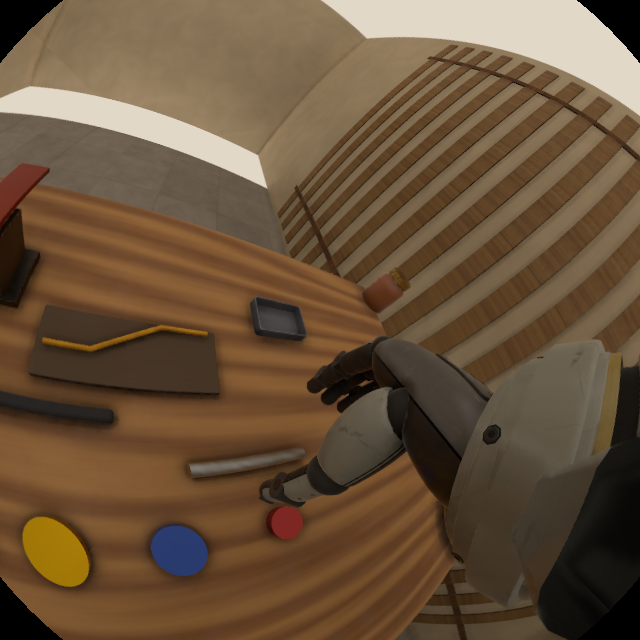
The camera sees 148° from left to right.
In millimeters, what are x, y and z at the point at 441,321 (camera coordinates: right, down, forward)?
(546, 7, 1021)

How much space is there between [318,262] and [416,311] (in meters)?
0.838

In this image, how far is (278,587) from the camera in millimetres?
149

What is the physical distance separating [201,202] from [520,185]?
6.841ft

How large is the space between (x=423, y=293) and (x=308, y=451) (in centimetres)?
99.5

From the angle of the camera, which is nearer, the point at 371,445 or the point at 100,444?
the point at 371,445

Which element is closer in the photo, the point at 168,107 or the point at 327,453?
the point at 327,453

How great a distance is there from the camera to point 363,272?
1385 millimetres

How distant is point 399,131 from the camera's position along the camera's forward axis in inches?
51.65

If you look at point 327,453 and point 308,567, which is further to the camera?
point 308,567

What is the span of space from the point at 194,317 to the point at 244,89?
382.2cm

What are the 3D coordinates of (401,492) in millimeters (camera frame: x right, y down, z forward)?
(144, 304, 346)

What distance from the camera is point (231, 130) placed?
273.4cm

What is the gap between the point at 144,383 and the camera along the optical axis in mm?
199

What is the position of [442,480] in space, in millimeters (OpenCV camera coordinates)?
(29, 39, 46)

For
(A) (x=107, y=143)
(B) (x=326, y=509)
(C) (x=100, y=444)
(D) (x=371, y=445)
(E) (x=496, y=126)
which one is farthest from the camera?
(A) (x=107, y=143)

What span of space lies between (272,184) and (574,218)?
279.8 centimetres

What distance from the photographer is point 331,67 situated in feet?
7.236

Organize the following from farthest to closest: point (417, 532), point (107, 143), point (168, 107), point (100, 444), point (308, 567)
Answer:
point (168, 107)
point (107, 143)
point (417, 532)
point (308, 567)
point (100, 444)

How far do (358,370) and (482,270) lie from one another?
3.430 ft

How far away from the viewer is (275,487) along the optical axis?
0.305 feet

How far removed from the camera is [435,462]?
0.049 m

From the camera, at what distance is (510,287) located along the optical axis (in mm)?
794
